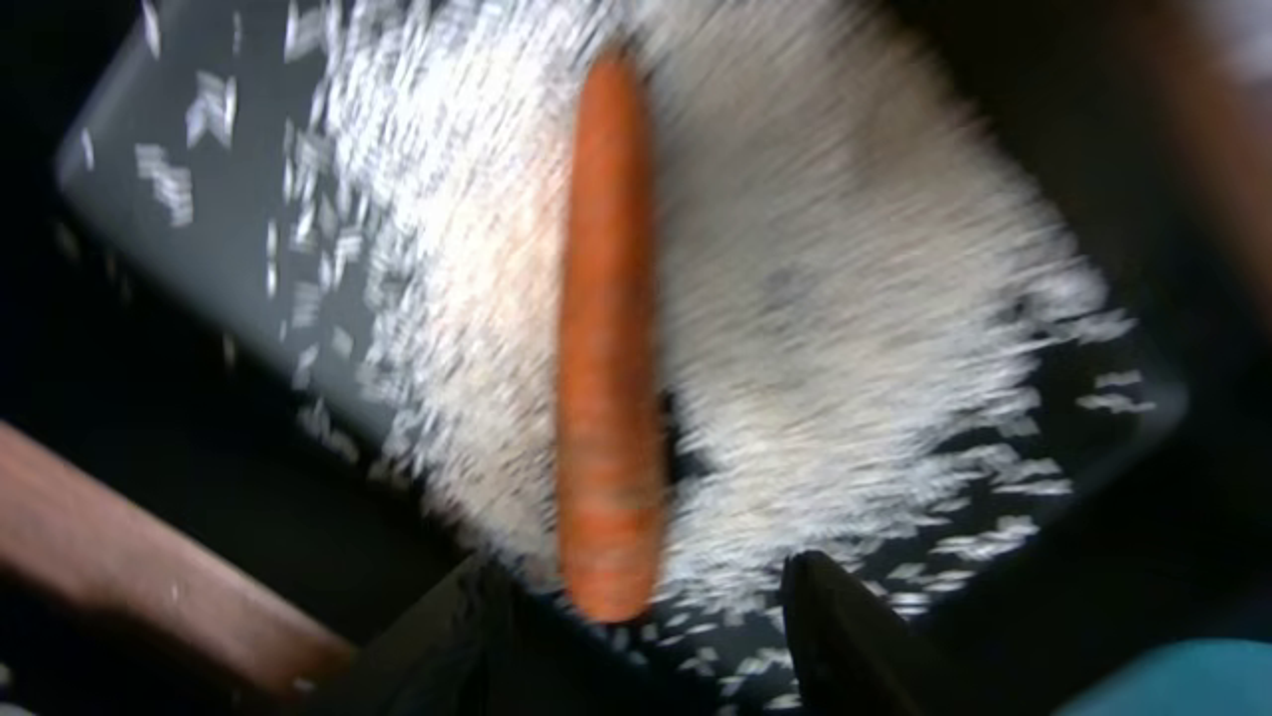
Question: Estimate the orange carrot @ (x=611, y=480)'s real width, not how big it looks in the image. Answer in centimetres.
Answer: 2.1 cm

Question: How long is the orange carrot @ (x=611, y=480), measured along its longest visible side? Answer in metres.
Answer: 0.133 m

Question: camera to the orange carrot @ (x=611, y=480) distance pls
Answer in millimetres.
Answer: 148 mm

